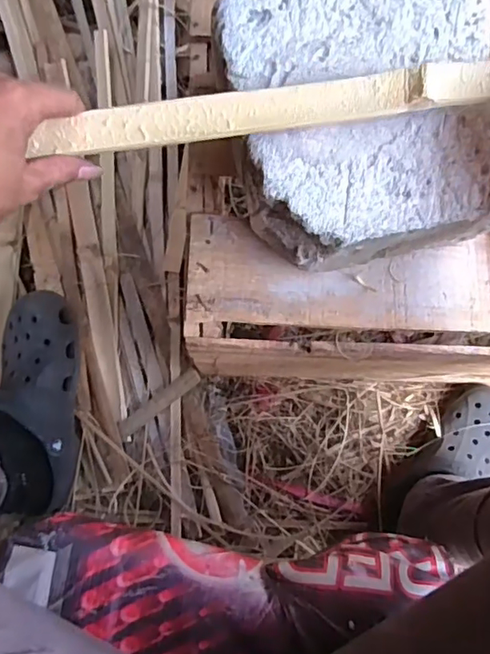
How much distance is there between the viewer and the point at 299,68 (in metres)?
0.371

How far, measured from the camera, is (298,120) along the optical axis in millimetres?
360

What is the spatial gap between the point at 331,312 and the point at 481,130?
0.555 feet

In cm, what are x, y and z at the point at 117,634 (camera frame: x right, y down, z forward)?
(-11.3, 27.3, 46.1)

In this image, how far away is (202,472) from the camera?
2.356 ft

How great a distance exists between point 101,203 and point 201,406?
1.011 feet

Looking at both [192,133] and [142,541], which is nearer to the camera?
[192,133]

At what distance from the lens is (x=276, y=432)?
29.17 inches

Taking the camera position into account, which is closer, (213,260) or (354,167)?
(354,167)

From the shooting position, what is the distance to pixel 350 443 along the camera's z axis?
738mm

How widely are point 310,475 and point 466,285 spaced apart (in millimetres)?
374

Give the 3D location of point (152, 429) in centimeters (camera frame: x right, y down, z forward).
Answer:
(-12.5, 14.1, 72.3)

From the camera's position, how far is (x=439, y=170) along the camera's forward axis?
0.368m

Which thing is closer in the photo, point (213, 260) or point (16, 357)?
point (213, 260)

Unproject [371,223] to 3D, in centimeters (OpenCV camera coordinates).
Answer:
(8.6, -6.9, 36.2)

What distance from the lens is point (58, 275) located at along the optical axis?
2.471 ft

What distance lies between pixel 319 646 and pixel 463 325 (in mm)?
322

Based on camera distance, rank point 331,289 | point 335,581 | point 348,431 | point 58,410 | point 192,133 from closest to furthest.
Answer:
point 192,133, point 331,289, point 335,581, point 58,410, point 348,431

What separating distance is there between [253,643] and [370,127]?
1.455 ft

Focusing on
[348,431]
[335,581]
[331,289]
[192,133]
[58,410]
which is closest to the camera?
[192,133]

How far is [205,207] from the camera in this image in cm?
46.1

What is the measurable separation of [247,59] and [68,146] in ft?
0.438

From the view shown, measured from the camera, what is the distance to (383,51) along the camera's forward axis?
377mm
